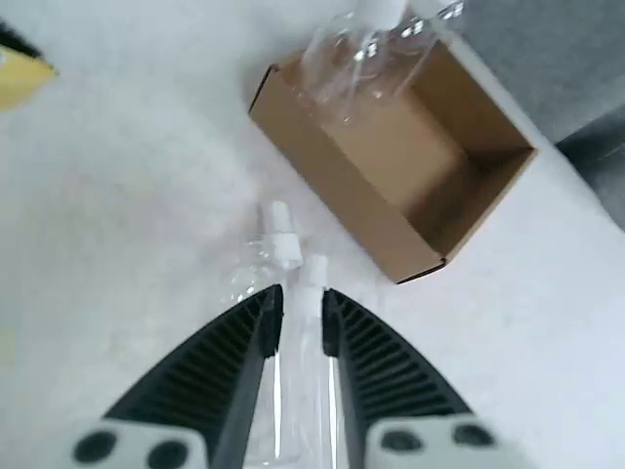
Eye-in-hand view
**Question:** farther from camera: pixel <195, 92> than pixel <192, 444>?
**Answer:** Yes

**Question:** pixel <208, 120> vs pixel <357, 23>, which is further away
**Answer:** Pixel <208, 120>

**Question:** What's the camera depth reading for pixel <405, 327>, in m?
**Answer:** 0.287 metres

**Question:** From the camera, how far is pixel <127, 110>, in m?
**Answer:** 0.256 metres

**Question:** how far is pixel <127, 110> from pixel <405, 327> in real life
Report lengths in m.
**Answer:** 0.216 metres

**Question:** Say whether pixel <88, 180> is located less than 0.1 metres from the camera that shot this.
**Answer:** No

